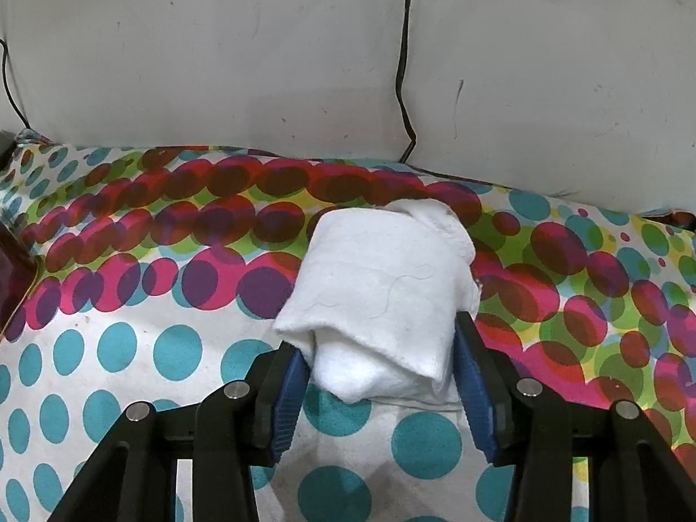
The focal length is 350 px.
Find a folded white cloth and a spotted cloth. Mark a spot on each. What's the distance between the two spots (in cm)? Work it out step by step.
Folded white cloth: at (385, 303), depth ≈ 9.3 cm
Spotted cloth: at (116, 359), depth ≈ 11.0 cm
Gap in the image plane ≈ 12.0 cm
Depth gap = 11.0 − 9.3 = 1.7 cm
Total distance = √(gap in the image plane² + depth gap²) = √(12.0² + 1.7²) = 12.1 cm
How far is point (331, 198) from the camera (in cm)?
17.1
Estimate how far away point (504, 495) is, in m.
0.087
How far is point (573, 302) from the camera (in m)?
0.135
